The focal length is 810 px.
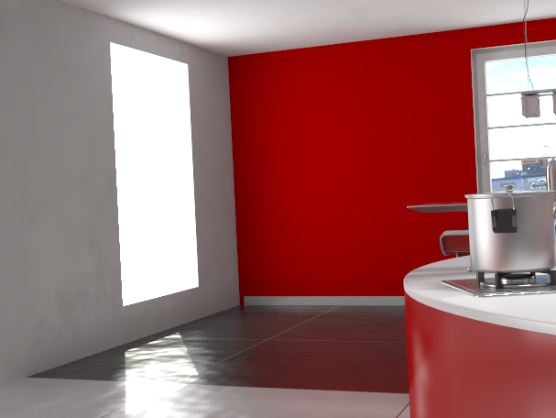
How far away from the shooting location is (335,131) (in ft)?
26.5

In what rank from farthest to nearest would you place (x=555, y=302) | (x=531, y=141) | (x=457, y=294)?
1. (x=531, y=141)
2. (x=457, y=294)
3. (x=555, y=302)

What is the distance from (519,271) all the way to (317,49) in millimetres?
6682

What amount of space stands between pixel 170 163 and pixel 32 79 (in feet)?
7.69

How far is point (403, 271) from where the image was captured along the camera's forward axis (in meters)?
7.86

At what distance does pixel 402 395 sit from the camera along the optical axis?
14.4 feet

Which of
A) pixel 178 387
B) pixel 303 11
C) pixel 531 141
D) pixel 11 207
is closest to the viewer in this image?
pixel 178 387

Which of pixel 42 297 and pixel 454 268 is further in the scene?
pixel 42 297

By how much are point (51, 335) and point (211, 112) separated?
3180 mm

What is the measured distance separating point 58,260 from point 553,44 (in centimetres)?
479

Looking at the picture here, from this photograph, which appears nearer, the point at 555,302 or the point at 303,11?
the point at 555,302

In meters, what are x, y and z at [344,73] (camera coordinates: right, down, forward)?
(0.66, -1.34, 8.03)

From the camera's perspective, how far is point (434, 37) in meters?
7.68

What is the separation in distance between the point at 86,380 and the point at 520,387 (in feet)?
13.9

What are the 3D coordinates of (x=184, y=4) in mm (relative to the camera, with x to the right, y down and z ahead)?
(-708, -1552, 6151)

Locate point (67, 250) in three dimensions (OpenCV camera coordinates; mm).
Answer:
(-1509, 298, 5840)

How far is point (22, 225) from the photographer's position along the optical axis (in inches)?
213

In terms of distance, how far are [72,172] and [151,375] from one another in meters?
1.65

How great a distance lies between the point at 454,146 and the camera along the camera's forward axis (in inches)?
301

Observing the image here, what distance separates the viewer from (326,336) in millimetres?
6337

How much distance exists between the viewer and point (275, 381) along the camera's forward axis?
192 inches

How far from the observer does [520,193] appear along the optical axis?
65.3 inches

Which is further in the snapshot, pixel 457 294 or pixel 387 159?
pixel 387 159
